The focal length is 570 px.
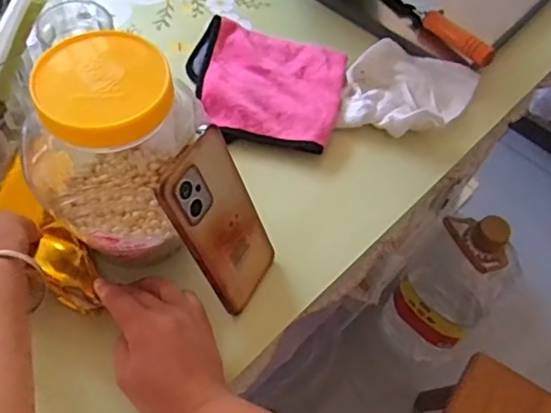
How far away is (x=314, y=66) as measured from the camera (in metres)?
0.658

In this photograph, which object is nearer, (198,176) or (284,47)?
(198,176)

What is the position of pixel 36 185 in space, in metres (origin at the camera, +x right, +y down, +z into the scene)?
(-0.185, -0.016, 0.431)

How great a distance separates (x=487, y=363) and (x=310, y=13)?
19.82 inches

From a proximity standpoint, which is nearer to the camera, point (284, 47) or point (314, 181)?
point (314, 181)

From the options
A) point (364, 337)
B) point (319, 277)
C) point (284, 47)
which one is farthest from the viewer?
point (364, 337)

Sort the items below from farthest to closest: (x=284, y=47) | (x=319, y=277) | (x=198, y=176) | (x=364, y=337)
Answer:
(x=364, y=337) > (x=284, y=47) > (x=319, y=277) > (x=198, y=176)

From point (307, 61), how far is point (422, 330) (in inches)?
18.87

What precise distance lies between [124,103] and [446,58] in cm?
44.2

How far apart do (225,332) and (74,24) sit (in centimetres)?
38.0

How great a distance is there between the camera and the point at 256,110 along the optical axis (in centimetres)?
62.1

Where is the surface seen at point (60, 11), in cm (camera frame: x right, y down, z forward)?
(-23.6, -21.1, 62.4)

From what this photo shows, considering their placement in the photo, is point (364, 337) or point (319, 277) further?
point (364, 337)

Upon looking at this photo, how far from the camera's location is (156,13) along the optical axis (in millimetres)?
729

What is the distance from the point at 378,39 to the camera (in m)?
0.701

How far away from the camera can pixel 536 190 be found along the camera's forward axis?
1232mm

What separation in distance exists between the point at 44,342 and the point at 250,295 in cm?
18.2

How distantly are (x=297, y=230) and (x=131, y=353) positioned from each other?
21.4 centimetres

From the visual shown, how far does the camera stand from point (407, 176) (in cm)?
60.2

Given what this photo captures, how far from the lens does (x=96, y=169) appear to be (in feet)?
1.748

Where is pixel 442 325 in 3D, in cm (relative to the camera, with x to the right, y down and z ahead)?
(24.9, 18.1, 85.4)

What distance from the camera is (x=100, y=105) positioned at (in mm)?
388

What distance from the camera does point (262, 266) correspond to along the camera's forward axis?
1.700 ft
